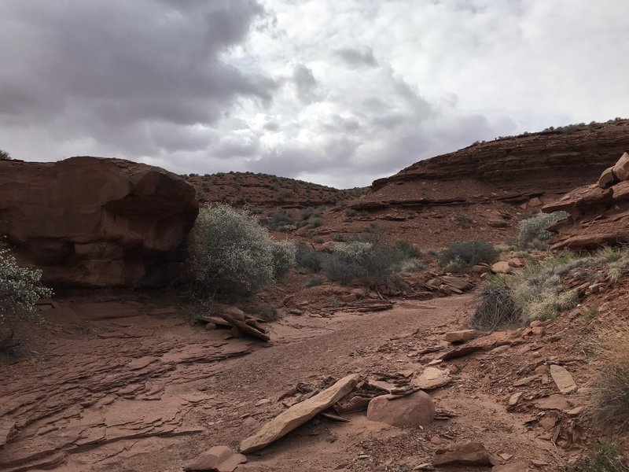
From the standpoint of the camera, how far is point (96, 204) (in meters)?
9.66

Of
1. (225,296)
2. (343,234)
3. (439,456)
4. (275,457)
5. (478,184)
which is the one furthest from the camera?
(478,184)

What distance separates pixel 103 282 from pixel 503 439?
886cm

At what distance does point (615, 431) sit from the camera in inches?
133

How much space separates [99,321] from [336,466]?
705cm

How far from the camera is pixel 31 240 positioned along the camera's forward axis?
9.32 metres

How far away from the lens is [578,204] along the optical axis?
946 centimetres

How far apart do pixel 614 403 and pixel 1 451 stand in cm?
596

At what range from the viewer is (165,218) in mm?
10906

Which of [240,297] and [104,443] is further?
[240,297]

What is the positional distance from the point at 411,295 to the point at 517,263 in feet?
17.8

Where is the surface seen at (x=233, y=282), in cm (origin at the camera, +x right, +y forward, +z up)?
(-231, 1215, -133)

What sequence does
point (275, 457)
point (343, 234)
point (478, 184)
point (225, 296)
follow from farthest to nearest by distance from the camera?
1. point (478, 184)
2. point (343, 234)
3. point (225, 296)
4. point (275, 457)

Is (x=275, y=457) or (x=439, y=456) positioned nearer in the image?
(x=439, y=456)

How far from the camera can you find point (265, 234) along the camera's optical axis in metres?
14.3

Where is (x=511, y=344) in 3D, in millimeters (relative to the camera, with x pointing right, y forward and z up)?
(2764, 6012, -1517)

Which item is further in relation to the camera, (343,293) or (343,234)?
(343,234)

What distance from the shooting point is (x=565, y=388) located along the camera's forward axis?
4305 mm

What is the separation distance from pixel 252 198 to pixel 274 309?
1354 inches

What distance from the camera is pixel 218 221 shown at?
1255 centimetres

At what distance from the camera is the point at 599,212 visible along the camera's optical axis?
907 centimetres

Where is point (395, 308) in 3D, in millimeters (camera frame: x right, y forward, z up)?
(2480, 13055, -2216)

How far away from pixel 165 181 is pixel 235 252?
2.81 metres
